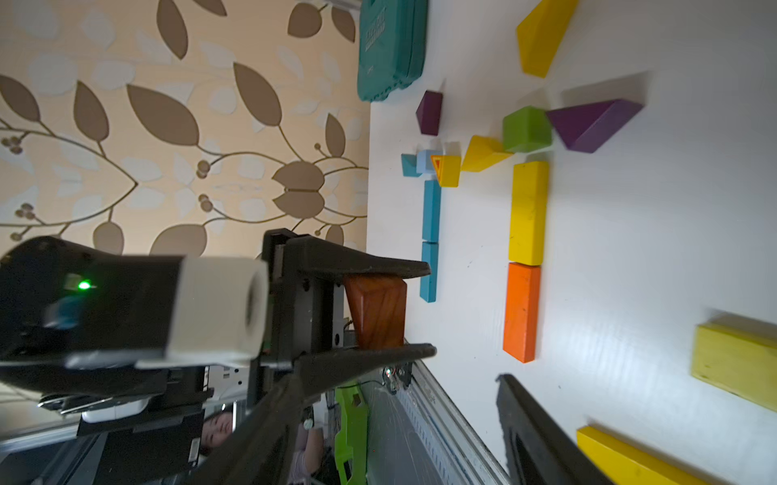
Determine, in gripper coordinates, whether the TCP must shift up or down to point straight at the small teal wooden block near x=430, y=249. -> down
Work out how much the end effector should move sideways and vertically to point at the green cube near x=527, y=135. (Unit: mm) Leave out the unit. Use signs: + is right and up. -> +113, +56
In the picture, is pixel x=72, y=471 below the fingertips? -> yes
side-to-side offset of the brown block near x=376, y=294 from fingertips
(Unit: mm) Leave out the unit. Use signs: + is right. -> -12
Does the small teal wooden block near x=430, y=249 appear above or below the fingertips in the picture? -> above
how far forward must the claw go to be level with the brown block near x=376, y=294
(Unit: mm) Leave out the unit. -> 69
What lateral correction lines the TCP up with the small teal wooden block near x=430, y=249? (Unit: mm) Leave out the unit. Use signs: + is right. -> +52
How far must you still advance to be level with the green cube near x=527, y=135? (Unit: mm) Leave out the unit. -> 186
